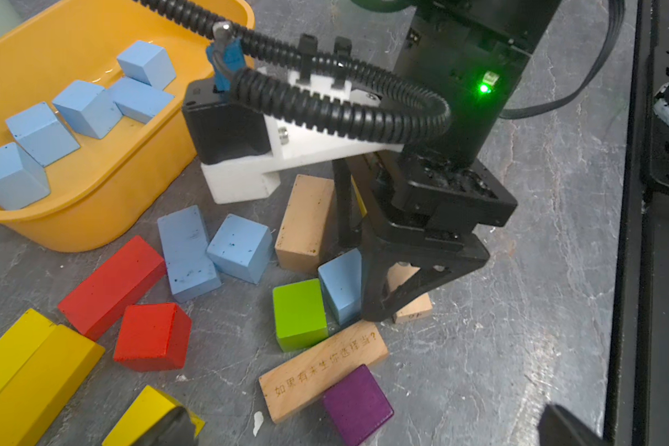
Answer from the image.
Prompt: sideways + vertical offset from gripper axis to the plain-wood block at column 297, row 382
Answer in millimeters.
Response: left: 40 millimeters; down: 95 millimeters

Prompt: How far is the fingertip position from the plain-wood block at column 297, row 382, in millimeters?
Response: roughly 134 millimeters

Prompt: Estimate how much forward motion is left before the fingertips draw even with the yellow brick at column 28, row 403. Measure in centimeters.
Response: roughly 7.3 centimeters

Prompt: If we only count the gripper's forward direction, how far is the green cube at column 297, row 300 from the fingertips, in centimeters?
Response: roughly 11.3 centimeters

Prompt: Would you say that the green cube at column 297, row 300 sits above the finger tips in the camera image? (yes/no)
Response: yes

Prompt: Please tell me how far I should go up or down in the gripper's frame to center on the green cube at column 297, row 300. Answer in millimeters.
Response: down: 62 millimeters

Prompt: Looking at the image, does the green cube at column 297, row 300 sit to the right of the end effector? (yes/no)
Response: no

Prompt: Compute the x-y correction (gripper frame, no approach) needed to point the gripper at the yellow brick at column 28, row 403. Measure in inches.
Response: left: 7.3 inches; down: 3.7 inches

